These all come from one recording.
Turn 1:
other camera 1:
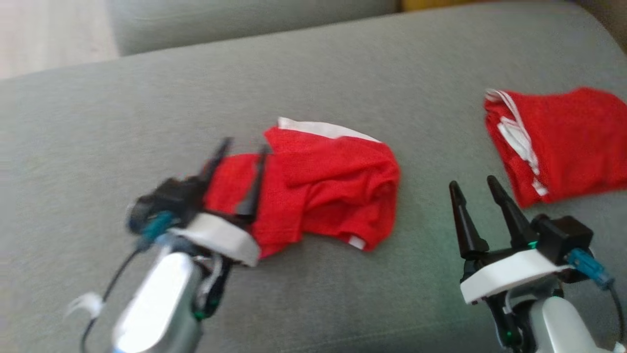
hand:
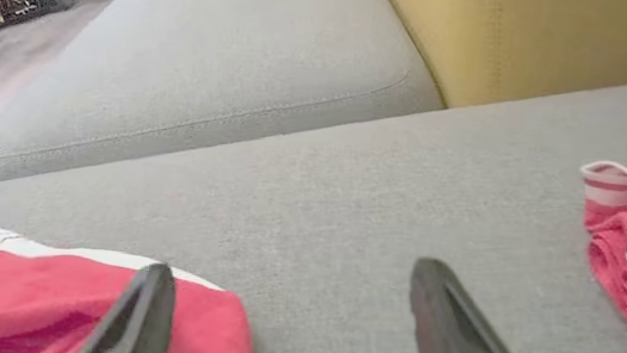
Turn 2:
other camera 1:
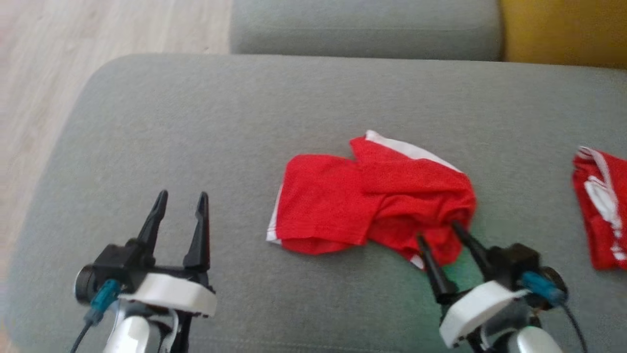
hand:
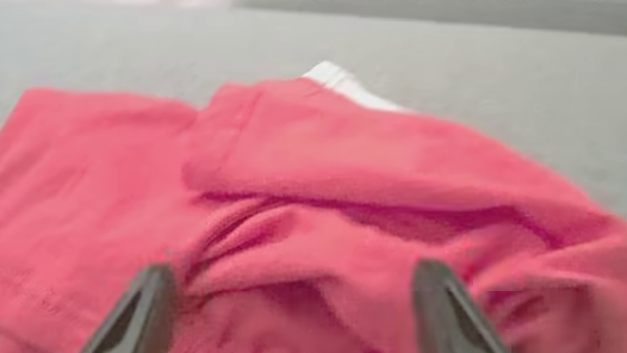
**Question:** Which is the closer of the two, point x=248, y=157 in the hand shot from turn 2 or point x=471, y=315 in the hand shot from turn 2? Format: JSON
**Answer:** {"value": "point x=471, y=315 in the hand shot from turn 2"}

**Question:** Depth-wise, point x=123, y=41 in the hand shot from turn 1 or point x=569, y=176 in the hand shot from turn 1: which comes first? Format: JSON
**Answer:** {"value": "point x=569, y=176 in the hand shot from turn 1"}

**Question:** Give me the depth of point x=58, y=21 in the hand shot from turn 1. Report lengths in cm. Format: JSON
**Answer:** {"value_cm": 298.7}

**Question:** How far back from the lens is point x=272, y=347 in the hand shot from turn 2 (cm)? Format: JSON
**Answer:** {"value_cm": 18.5}

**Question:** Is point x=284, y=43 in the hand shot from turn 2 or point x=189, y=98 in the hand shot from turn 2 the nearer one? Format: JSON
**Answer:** {"value": "point x=189, y=98 in the hand shot from turn 2"}

